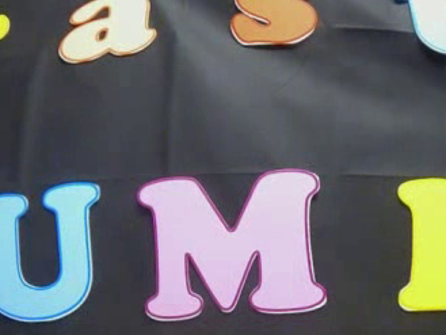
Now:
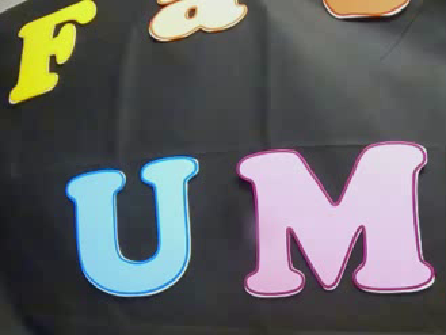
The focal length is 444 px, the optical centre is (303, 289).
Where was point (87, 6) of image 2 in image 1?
[1, 22]
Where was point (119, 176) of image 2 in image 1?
[22, 201]
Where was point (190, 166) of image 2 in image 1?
[92, 192]
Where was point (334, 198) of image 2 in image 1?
[230, 224]
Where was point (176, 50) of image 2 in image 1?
[84, 73]
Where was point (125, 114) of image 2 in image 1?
[30, 137]
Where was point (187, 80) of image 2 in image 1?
[92, 104]
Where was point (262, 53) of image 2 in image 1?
[167, 79]
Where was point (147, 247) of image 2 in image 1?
[49, 272]
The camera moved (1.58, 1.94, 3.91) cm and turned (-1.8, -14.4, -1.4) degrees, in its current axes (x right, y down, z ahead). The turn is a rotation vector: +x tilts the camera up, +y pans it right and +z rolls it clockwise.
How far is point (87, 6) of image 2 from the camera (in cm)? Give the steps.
In image 1: (1, 22)
Lens distortion: too large to triangulate
Estimated depth: about 80.2 cm
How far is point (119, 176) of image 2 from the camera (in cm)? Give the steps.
In image 1: (22, 201)
Lens distortion: too large to triangulate
Estimated depth: about 83.4 cm
